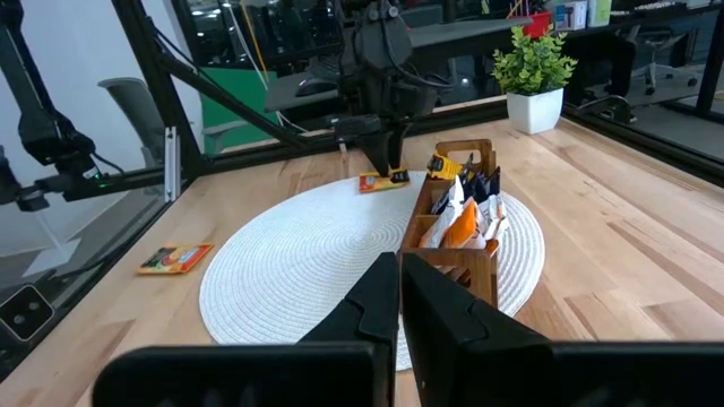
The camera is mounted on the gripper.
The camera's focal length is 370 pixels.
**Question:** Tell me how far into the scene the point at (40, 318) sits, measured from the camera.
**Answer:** 36.4 cm.

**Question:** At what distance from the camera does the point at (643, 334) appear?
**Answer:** 25.1 cm.

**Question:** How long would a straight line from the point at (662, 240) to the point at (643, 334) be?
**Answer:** 12.8 cm.

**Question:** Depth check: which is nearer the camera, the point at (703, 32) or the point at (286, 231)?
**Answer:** The point at (286, 231).

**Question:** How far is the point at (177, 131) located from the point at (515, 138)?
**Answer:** 62.4 cm.

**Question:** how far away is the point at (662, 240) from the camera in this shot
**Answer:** 33.4 cm.

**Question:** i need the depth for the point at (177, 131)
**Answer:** 70.0 cm.

